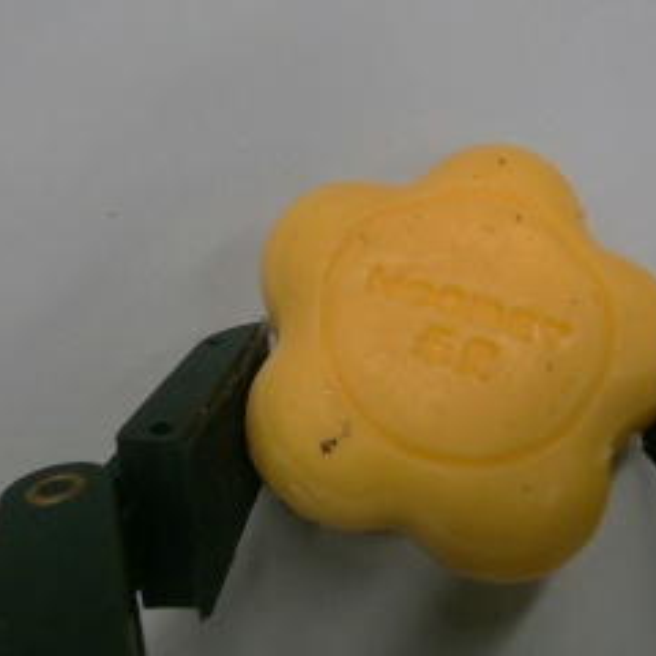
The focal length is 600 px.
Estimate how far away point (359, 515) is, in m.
0.071
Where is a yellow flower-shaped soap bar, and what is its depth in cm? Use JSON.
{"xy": [479, 356], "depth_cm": 7.0}
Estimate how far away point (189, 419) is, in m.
0.069
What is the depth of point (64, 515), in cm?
6.2
